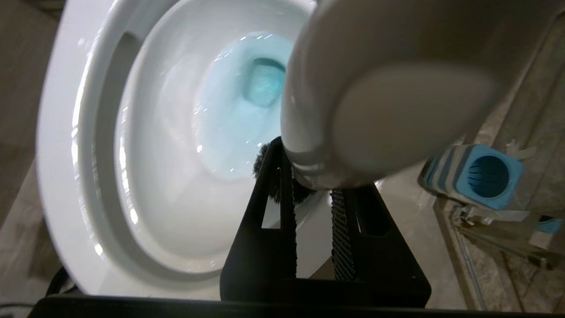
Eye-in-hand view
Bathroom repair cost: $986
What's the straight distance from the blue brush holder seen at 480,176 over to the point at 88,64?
64.0 cm.
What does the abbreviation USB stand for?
Universal Serial Bus
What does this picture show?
A black gripper holds a white object with dark bristles over a white toilet bowl with bluish water, with a blue and white container on the floor nearby.
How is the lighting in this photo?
Rather dim, with bright reflections
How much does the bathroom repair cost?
$986
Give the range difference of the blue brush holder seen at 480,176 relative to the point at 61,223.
25.1 cm.
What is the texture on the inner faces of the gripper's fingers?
They have a ridged, bumpy texture.
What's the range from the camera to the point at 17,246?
70.6 cm.
